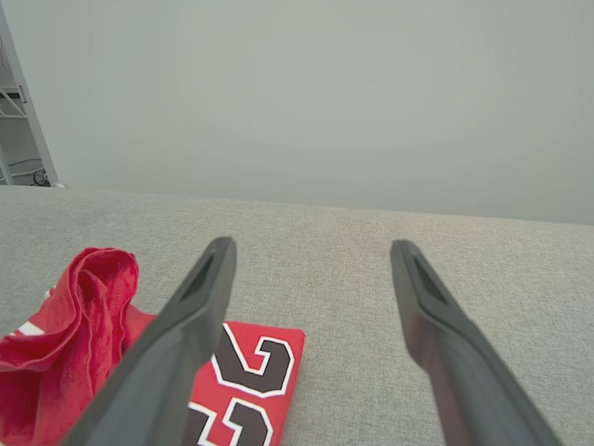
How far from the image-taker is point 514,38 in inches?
21.22

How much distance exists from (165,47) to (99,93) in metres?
0.181

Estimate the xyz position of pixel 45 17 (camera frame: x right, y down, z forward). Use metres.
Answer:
(-0.457, -0.374, 0.685)

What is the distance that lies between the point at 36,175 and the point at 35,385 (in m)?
1.713

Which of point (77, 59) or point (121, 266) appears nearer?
point (121, 266)

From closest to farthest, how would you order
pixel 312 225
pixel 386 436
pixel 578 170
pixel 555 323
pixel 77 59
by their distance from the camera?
pixel 386 436
pixel 555 323
pixel 312 225
pixel 578 170
pixel 77 59

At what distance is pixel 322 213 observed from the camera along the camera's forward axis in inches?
18.47

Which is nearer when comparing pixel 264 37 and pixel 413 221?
pixel 413 221

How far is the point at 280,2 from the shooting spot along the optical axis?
23.03 inches

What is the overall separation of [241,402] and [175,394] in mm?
152

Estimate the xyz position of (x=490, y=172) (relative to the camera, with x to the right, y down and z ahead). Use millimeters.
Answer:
(322, -83, 642)

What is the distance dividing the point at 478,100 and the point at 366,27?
20.4 cm

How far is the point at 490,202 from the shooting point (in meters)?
0.667

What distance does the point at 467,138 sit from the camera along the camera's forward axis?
622mm

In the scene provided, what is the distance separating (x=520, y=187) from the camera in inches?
25.32

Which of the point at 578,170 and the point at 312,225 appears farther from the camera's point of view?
the point at 578,170

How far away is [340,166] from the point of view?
0.695m

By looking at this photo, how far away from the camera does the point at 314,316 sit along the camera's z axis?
0.302m

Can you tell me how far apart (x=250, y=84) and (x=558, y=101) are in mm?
481

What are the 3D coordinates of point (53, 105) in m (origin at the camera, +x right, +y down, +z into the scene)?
(-0.496, -0.238, 0.778)

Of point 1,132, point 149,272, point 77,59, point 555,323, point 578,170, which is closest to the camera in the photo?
point 555,323

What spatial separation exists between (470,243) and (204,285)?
370mm

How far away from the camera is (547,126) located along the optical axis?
587mm
